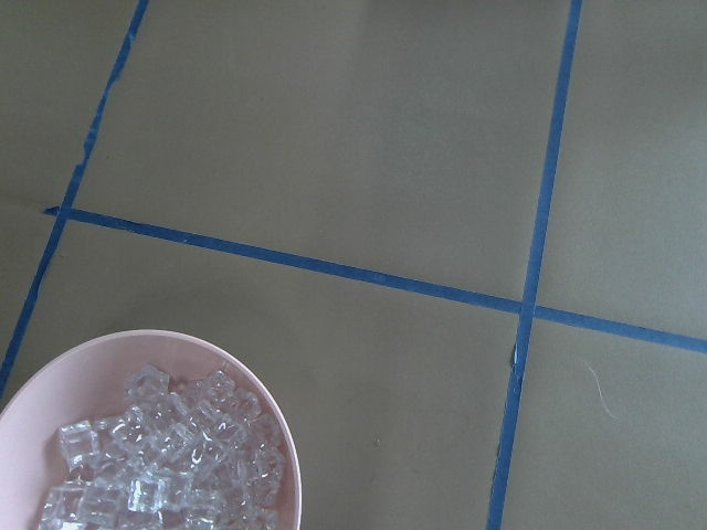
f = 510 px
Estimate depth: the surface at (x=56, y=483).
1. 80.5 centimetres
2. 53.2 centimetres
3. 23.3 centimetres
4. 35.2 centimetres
4.

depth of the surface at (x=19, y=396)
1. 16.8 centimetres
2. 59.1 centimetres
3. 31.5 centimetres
3.

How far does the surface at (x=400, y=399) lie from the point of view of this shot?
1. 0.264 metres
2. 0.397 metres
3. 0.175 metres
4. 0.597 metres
2.

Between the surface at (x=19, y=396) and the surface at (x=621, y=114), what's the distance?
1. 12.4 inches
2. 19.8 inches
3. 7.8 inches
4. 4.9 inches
2.

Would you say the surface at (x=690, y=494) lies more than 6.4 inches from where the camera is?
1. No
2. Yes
2.

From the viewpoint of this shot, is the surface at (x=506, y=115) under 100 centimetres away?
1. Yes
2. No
1.

